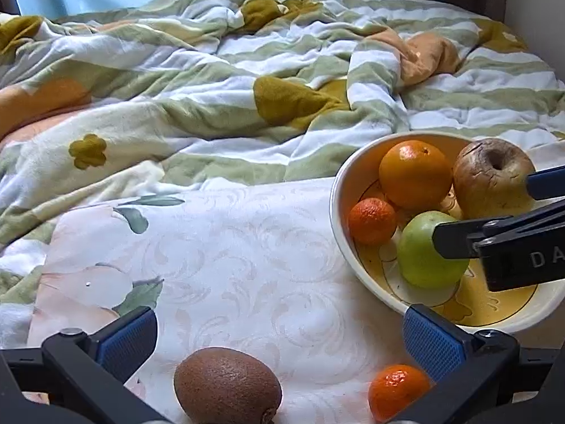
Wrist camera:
> If the image centre were the origin and the x-axis pointed left, would the green apple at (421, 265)'s x value be negative or positive?
1) negative
2) positive
1
> If y increases upward from the bottom of the image, is the y of the green apple minus the y of the big orange at (415, 171) positive or negative?
1) negative
2) positive
1
